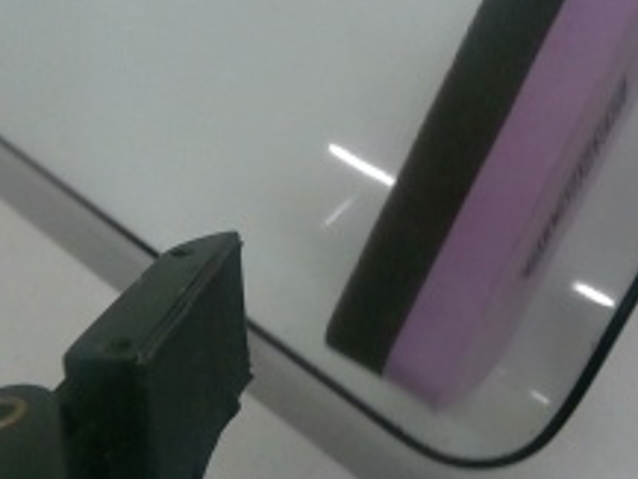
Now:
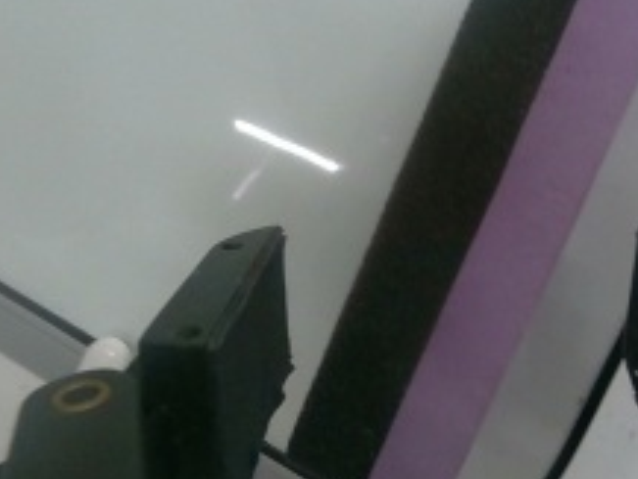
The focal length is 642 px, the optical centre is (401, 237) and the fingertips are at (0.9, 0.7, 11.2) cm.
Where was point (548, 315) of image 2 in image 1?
[552, 293]
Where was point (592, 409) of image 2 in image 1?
[594, 372]
